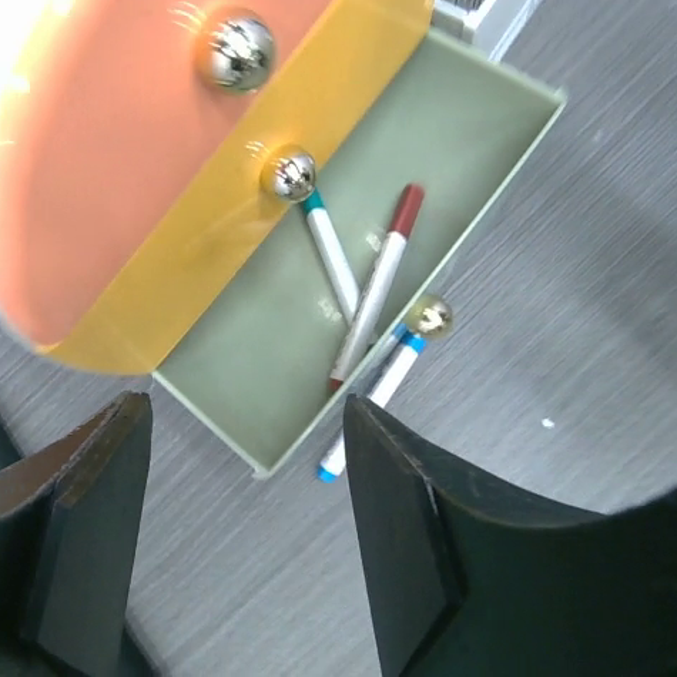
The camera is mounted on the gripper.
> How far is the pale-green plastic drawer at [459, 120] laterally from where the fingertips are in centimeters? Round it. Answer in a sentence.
Centering the tool tip on the pale-green plastic drawer calls for a sideways translation of 11cm to the right.
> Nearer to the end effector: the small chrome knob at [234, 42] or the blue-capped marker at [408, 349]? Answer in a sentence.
Relative to the fingertips, the closer of the blue-capped marker at [408, 349] and the small chrome knob at [234, 42] is the small chrome knob.
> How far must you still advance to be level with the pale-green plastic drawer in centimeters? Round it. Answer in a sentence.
The axial distance from the jaws to the pale-green plastic drawer is 18cm.
